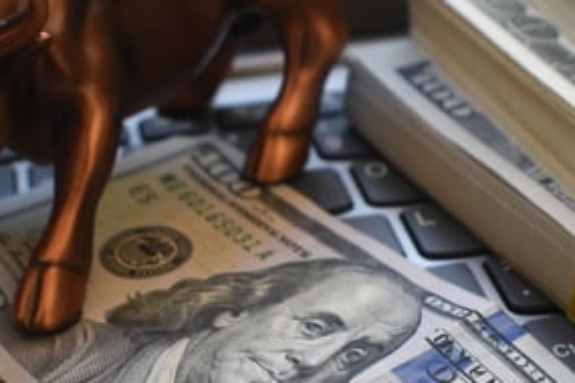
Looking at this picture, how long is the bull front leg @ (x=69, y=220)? 4.1 cm
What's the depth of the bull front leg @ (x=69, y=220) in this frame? 26.8 cm
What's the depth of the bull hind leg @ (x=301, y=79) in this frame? 29.8 cm
